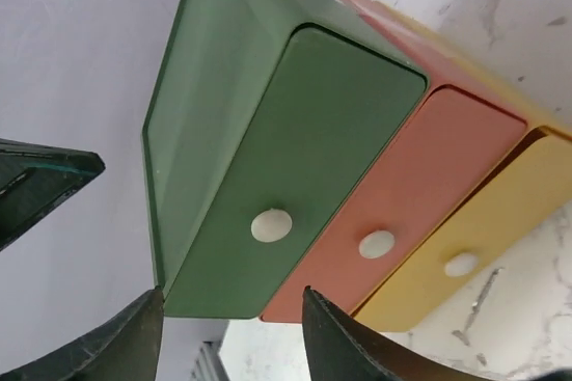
Operator: The green drawer at x=279, y=99 sideways from the fingers: how far? I need it in centimeters.
Robot: right 1.9
Operator: Robot, how far forward along the approach axis is the yellow drawer at x=534, y=185 from your fingertips? I need it in centimeters. Leave out the unit.
Robot: 9.2
Operator: How far must I push the gripper forward so the fingertips line up with the green drawer at x=279, y=99? I need it in centimeters. Leave out the unit.
Robot: 6.9
Operator: In which direction and by how much should the end effector translate sideways to align with the yellow drawer at x=534, y=185? I need it in centimeters.
Robot: right 17.3
